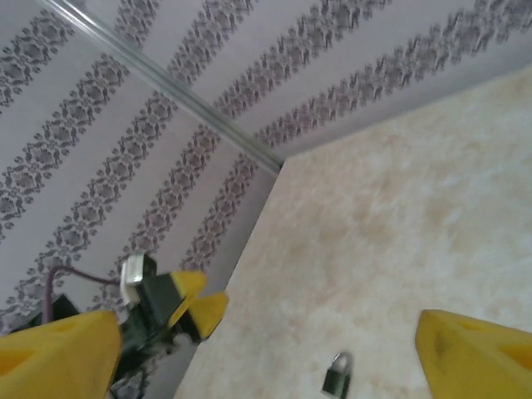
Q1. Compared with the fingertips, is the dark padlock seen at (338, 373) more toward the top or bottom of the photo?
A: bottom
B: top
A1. A

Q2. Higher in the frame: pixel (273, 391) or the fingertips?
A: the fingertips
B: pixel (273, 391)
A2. A

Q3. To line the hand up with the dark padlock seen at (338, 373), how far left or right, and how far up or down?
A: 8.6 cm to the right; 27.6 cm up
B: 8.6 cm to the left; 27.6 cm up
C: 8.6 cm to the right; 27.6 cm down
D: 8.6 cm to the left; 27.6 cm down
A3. C

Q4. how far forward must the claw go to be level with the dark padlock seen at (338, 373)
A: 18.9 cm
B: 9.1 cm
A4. A

